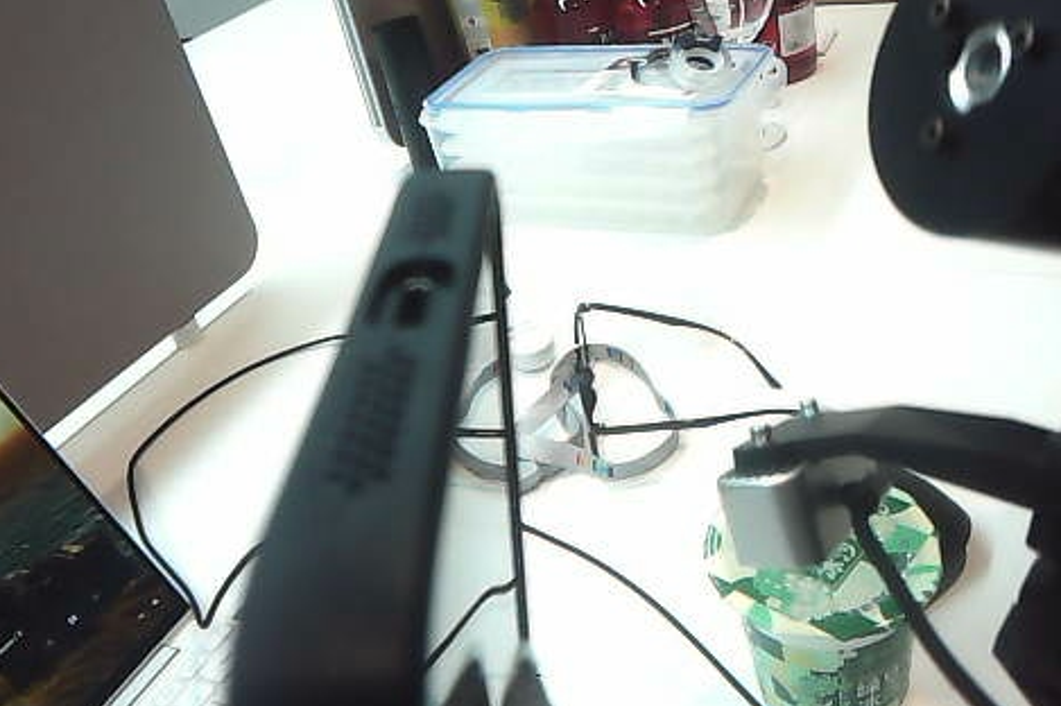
In real life, the plastic box near [589, 145] is about 28.1 centimetres long.
The true width of the plastic box near [589, 145] is 16.1 centimetres.
The plastic box near [589, 145] sits 83.1 centimetres from the camera.
